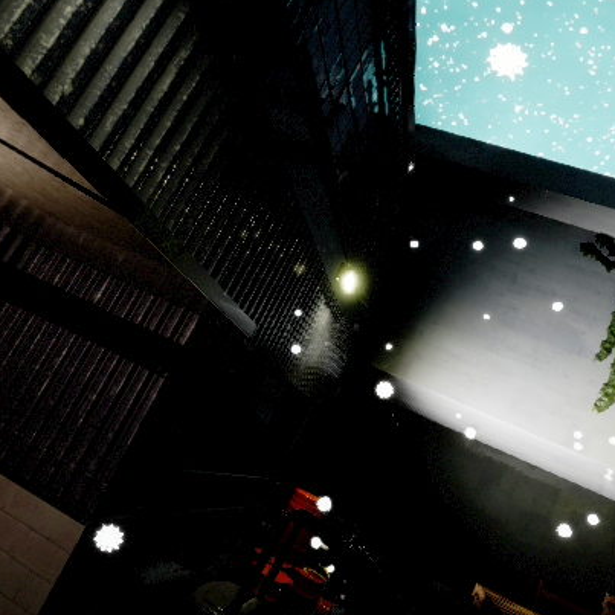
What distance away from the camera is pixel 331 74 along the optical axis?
5210 millimetres

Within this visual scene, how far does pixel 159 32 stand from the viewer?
2867 mm

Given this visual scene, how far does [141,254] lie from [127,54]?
1043 millimetres

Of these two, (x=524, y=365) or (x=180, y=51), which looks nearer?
(x=180, y=51)

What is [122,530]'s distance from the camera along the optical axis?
434 cm

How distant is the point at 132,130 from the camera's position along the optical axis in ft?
9.58

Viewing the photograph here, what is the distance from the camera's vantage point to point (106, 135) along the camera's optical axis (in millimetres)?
2771

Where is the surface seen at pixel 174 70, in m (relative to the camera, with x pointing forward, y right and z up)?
(3.06, -0.78, 1.38)

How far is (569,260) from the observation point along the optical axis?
36.4 ft

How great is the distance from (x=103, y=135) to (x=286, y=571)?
673 centimetres

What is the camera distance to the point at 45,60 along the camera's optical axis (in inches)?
92.3

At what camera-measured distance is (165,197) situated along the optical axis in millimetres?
3361

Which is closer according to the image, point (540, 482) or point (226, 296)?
point (226, 296)

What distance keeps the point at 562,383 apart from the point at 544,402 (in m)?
0.57

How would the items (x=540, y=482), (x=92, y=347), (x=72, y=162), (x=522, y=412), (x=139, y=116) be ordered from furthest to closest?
(x=540, y=482) > (x=522, y=412) > (x=92, y=347) > (x=139, y=116) > (x=72, y=162)

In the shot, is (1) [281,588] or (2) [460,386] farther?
(2) [460,386]

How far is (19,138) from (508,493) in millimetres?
14264

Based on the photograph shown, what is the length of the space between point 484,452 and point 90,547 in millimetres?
12076

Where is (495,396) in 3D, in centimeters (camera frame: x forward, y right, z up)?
(1034, 411, -196)

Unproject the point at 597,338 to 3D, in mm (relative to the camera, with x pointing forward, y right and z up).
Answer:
(10346, 6343, -699)

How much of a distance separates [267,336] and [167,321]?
1634mm

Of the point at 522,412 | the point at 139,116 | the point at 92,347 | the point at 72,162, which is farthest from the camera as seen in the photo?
the point at 522,412

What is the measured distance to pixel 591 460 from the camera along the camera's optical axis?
956 cm
